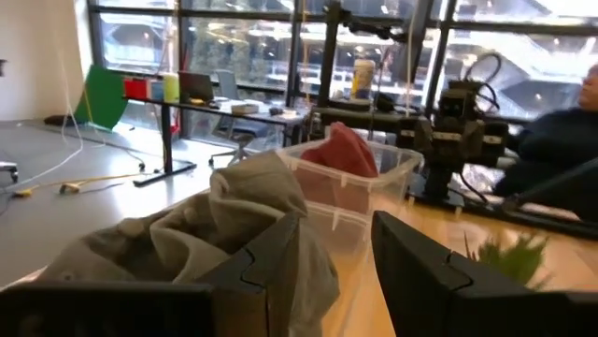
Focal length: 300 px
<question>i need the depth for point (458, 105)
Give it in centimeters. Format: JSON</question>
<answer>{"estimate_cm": 56.8}</answer>
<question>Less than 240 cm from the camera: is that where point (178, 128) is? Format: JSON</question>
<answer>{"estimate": false}</answer>
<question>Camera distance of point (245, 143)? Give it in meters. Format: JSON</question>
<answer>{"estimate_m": 3.365}</answer>
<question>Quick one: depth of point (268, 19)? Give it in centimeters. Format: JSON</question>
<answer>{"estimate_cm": 353.9}</answer>
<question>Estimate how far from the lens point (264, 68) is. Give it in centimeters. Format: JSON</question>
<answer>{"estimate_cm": 370.6}</answer>
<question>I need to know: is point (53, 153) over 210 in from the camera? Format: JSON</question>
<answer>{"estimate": false}</answer>
